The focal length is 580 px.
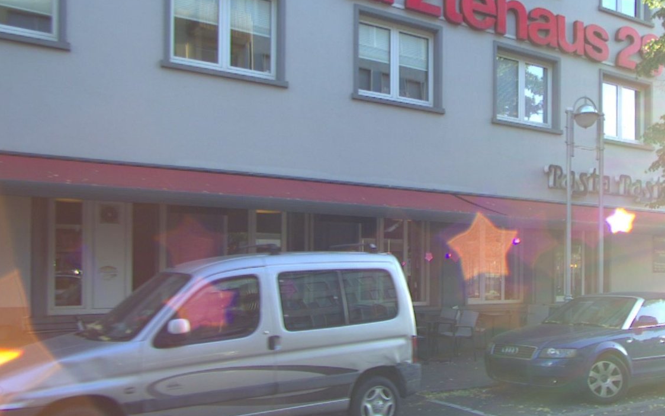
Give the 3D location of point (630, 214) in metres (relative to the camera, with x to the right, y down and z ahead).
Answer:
(6.40, 0.13, 12.15)

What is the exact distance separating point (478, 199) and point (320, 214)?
3.05 m

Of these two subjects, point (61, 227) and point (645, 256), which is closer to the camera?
point (61, 227)

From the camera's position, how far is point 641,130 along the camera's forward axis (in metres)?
12.3

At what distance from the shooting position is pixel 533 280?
12659 millimetres

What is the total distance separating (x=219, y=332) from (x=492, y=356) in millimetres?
4069

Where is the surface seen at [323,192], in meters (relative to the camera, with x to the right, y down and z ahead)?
(-0.12, -0.22, 8.91)

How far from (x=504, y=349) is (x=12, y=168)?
253 inches

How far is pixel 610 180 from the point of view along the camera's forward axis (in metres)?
14.1

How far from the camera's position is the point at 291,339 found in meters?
5.19

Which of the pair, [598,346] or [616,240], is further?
[616,240]

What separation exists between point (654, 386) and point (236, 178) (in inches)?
263

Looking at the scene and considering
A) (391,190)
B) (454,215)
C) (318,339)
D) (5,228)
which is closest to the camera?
(318,339)

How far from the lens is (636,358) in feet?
23.7

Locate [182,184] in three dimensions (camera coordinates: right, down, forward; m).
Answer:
(-1.94, -0.29, 7.78)

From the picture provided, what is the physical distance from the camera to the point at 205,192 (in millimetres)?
7705

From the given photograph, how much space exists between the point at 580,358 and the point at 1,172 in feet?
23.1

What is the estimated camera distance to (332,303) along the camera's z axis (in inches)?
220

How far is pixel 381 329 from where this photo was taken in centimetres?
574

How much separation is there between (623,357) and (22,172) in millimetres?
7644

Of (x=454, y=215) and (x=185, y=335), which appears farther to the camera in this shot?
(x=454, y=215)

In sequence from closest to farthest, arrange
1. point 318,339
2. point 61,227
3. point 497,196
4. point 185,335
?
1. point 185,335
2. point 318,339
3. point 497,196
4. point 61,227

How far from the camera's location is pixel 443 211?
9.32 metres
